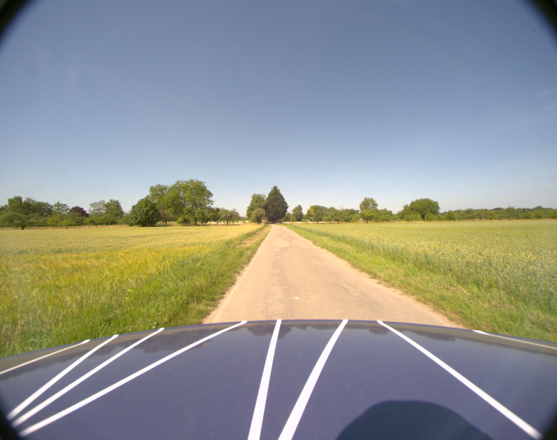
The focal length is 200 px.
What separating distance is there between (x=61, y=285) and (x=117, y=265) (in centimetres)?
221

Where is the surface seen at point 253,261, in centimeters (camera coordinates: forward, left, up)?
(830, 109, -167)

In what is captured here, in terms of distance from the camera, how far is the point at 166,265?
5.96 metres

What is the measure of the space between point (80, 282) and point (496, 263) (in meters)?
10.9

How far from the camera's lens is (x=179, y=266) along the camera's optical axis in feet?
19.6

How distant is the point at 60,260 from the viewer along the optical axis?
9073mm

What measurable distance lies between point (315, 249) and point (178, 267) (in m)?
7.62

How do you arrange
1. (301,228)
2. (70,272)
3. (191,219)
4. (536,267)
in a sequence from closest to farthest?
1. (536,267)
2. (70,272)
3. (301,228)
4. (191,219)

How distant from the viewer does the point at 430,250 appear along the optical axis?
22.2 ft

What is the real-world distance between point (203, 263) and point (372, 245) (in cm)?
762

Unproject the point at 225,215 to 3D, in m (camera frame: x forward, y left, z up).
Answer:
(59.02, 16.26, 2.06)

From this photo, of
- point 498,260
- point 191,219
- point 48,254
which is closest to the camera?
point 498,260

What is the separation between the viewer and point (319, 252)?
33.6 ft

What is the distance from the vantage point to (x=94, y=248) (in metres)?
12.7

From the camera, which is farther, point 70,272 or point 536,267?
point 70,272

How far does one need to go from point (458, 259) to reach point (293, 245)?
27.2 feet

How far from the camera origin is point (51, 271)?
21.8ft

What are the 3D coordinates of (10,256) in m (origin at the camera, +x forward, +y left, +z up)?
(10.90, 14.99, -1.91)

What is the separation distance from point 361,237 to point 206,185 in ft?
198

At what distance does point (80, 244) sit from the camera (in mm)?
15094

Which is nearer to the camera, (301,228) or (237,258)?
(237,258)

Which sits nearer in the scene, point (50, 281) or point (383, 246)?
point (50, 281)

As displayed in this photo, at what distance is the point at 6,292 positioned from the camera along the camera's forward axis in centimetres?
483
